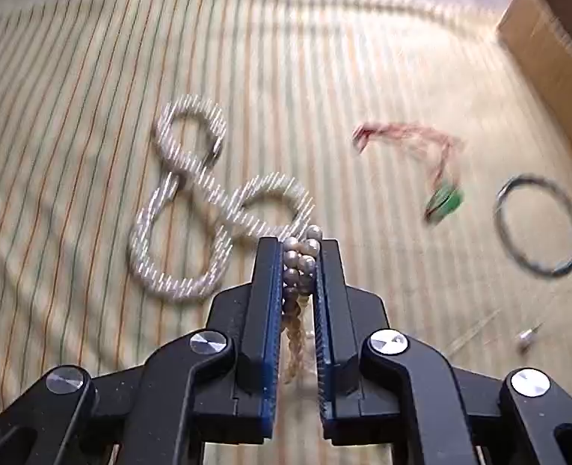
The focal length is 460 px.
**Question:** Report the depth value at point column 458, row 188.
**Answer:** 26.8 cm

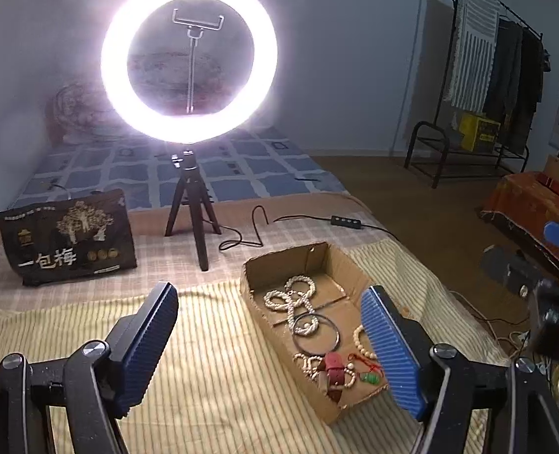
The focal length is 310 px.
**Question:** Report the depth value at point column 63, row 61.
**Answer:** 96.8 cm

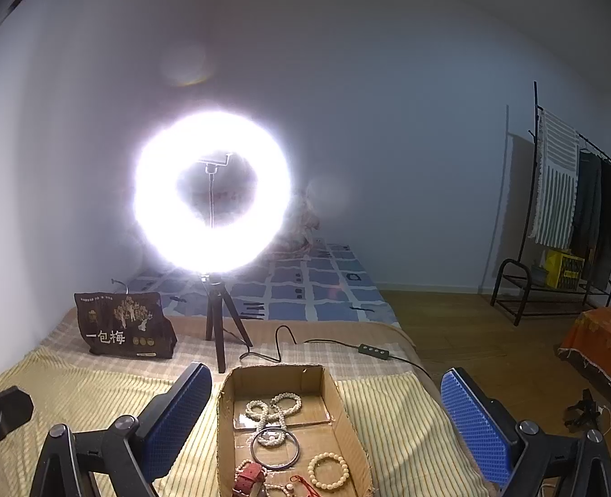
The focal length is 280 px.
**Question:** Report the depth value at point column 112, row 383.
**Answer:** 40.3 cm

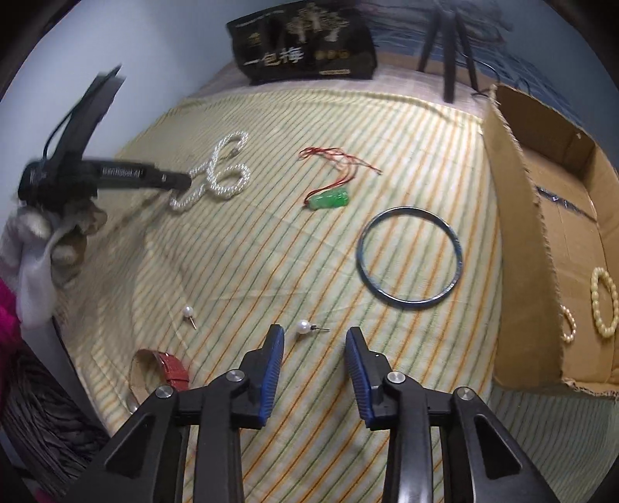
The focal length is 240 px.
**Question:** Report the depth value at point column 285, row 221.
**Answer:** 17.3 cm

